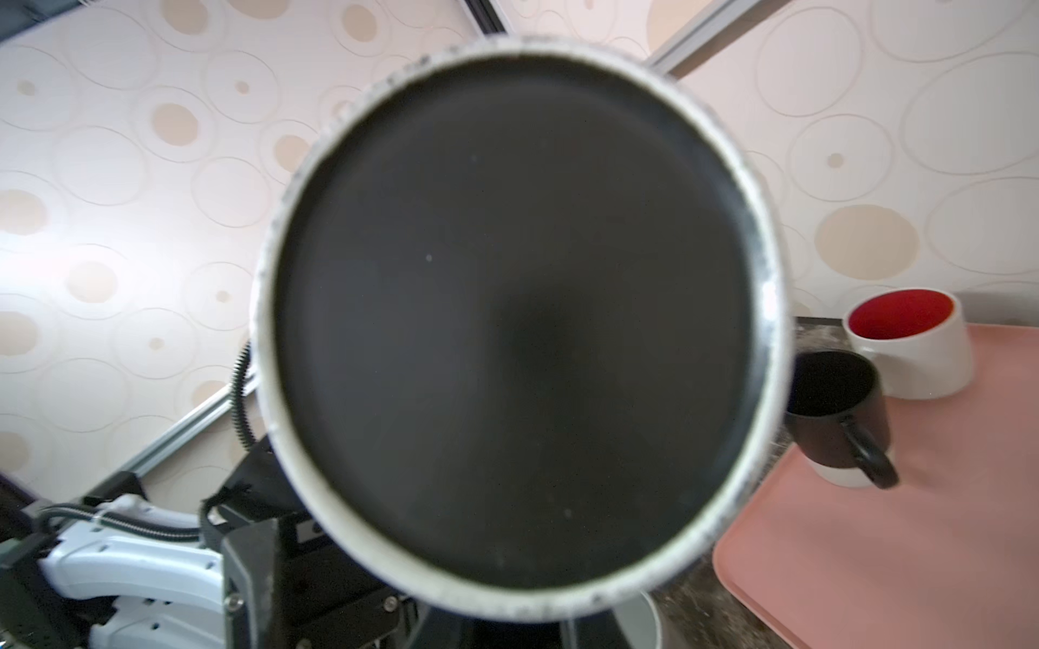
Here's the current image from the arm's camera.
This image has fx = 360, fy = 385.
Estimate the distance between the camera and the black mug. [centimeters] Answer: 30.9 cm
